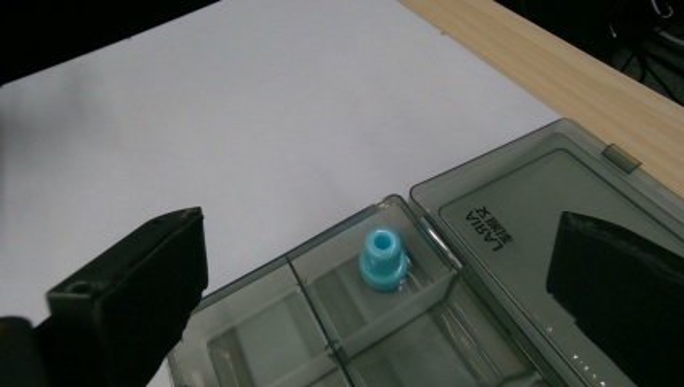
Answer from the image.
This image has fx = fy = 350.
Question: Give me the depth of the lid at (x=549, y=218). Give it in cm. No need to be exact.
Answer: Around 20 cm.

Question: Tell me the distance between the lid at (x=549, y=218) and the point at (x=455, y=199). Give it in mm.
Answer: Around 55 mm.

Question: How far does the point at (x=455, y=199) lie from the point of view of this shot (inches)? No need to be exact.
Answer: Around 8 in.

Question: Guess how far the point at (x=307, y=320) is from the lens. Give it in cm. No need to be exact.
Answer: Around 19 cm.

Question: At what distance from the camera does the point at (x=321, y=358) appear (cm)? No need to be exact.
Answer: Around 15 cm.

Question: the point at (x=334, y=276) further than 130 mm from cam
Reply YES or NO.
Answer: YES.

